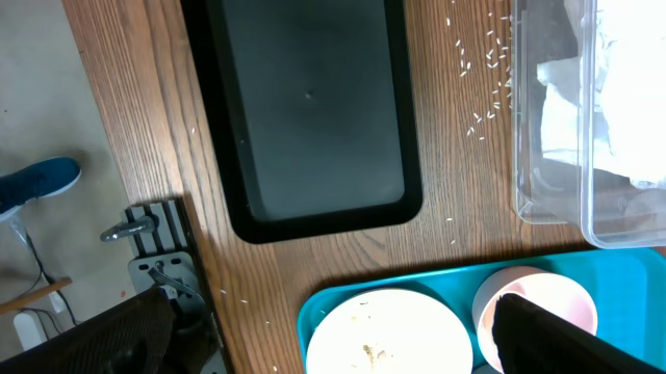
viewer distance to the surface at (362, 52) ... 33 centimetres.
distance between the surface at (443, 124) and the surface at (551, 329) ... 30 centimetres.
spatial distance the surface at (362, 52) to the surface at (348, 316) ... 28 centimetres.
range to the surface at (443, 124) ... 35 centimetres.
point-to-point distance the surface at (84, 296)–the surface at (476, 101) ... 163 centimetres.
the surface at (348, 316) depth estimate ... 38 centimetres.
the surface at (84, 296) minus the surface at (304, 15) depth ... 104 centimetres.
the surface at (551, 329) distance from viewpoint ... 7 centimetres.
